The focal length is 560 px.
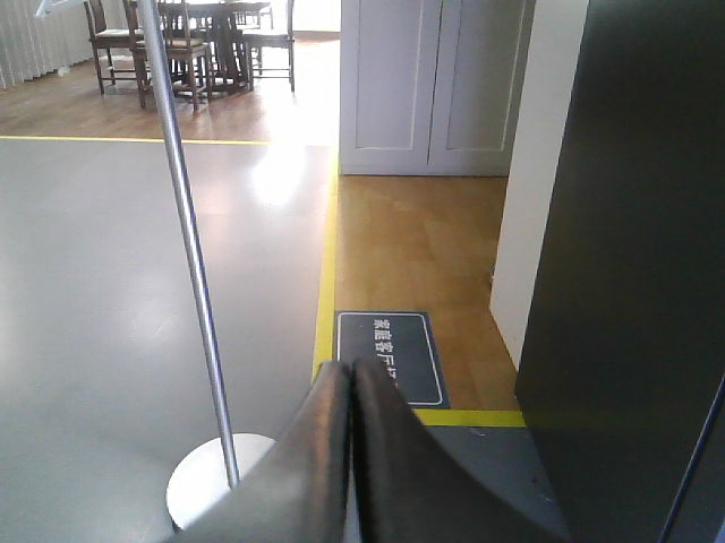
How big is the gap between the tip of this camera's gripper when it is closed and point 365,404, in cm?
2.8

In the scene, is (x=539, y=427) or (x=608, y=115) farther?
(x=539, y=427)

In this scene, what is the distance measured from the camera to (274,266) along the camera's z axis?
7.096 feet

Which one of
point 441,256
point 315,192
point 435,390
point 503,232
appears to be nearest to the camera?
point 435,390

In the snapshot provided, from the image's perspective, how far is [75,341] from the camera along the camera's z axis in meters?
1.719

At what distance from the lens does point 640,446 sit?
2.748 feet

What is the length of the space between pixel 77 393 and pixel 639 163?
1433 millimetres

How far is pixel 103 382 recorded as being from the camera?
60.88 inches

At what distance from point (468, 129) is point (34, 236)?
215.6 centimetres

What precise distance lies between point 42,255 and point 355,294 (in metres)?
1.284

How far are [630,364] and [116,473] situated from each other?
3.565 ft

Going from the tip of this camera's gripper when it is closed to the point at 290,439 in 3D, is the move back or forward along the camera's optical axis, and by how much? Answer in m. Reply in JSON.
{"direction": "back", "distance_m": 0.037}

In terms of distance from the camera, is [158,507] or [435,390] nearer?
[158,507]

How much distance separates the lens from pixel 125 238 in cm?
238.0

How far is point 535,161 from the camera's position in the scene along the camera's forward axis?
1.455 meters

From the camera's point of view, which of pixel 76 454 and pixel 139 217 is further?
pixel 139 217

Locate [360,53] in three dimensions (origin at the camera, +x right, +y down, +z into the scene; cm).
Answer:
(5.3, -99.0, 284.6)

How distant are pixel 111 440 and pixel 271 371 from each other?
43.6 centimetres

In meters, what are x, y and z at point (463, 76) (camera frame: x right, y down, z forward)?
(0.583, -0.886, 2.884)

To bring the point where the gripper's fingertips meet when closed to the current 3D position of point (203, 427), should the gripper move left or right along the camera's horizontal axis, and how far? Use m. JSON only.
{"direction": "left", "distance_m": 0.364}

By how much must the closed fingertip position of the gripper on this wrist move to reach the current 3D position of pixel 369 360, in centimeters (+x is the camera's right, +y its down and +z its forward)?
(0.4, -0.8, -1.1)

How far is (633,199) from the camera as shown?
0.864 metres

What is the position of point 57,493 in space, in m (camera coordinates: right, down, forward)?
(-0.632, 0.530, 1.215)

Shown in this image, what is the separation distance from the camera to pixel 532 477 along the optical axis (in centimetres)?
125.5

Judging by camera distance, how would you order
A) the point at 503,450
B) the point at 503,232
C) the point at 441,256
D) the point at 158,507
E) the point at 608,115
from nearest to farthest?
the point at 608,115 → the point at 158,507 → the point at 503,450 → the point at 503,232 → the point at 441,256

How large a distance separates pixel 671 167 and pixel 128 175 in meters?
2.886

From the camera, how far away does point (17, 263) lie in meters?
2.186
